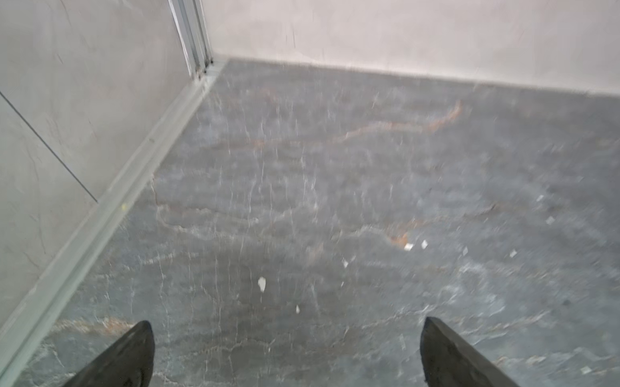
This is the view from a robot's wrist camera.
The z-distance from the camera to point [565, 346] is 8 inches.
Looking through the camera, point [543, 176] is about 12 inches away.
Point [97, 69] and point [543, 176] sit about 20 inches from each other.
Looking at point [570, 163] and point [422, 227], the camera sits closer to point [422, 227].
From where the picture was taken, point [97, 69] is about 11 inches away.
Measured from the camera, point [22, 266] is 9 inches away.
The estimated depth of point [514, 193] from the camera is 11 inches.
The distance from point [22, 266] to point [514, 193] is 19 inches.
